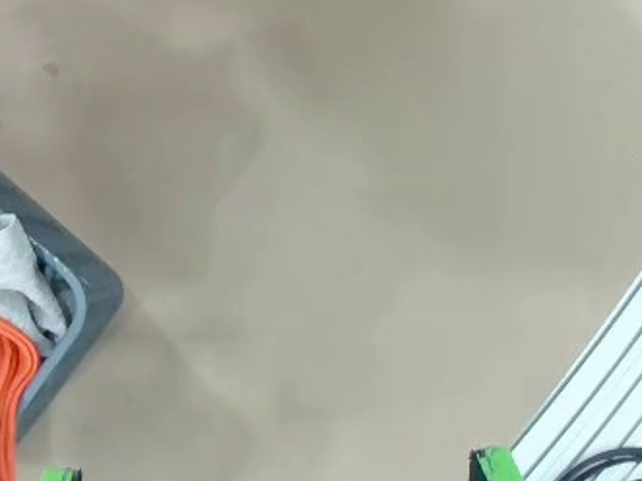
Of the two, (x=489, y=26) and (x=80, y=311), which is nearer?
(x=80, y=311)

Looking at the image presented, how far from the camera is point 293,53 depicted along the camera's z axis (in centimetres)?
45.5

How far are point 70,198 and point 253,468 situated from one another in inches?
8.63

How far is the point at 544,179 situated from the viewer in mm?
462

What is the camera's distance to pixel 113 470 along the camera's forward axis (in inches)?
17.67

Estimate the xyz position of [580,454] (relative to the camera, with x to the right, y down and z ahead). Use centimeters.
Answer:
(24.6, 19.9, 60.9)

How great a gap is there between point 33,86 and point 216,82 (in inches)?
5.04

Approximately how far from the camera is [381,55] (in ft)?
1.502

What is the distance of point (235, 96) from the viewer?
454mm

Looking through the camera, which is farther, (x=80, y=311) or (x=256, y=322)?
(x=256, y=322)

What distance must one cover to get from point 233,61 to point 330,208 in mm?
117

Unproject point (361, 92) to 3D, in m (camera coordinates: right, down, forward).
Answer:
(0.027, -0.098, 0.457)

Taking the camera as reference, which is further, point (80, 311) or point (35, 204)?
point (35, 204)

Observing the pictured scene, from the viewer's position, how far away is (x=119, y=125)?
450mm

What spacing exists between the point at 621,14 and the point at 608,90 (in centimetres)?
6.1

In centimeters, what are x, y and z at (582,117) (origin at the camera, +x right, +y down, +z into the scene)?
(18.4, -8.6, 46.4)

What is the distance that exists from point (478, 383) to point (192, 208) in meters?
0.223

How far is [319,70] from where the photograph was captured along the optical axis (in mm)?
456

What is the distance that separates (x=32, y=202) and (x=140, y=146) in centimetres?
8.3

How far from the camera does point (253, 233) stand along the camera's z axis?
454 mm

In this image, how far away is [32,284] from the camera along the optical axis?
31.8 centimetres
